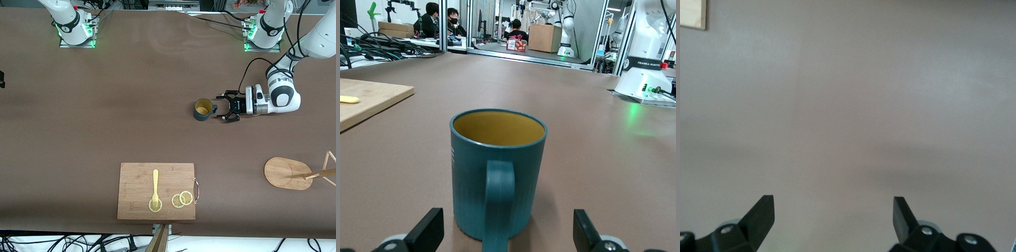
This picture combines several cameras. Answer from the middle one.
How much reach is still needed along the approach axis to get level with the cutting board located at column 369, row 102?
It's 25.3cm.
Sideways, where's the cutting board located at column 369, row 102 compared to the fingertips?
My estimate is 27.9cm left.
